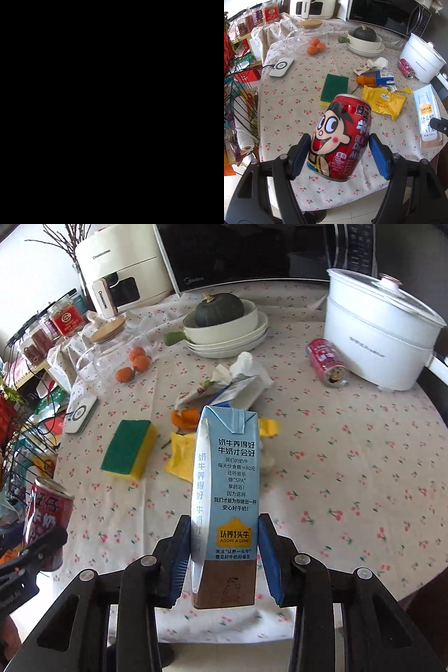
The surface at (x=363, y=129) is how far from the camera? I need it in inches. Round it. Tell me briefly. Depth: 4 inches.
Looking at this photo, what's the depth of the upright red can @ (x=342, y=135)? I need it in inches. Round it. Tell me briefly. Somewhere near 4 inches.
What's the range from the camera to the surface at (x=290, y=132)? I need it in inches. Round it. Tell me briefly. Around 8 inches.
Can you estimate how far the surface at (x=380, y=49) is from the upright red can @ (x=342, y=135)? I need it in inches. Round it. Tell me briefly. Roughly 17 inches.
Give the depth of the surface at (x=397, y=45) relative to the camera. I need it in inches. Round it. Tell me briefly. I'd estimate 18 inches.
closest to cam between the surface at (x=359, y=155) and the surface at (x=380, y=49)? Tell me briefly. The surface at (x=359, y=155), by the look of it.
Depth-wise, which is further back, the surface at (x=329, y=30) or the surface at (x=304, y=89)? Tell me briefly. The surface at (x=329, y=30) sits farther back.
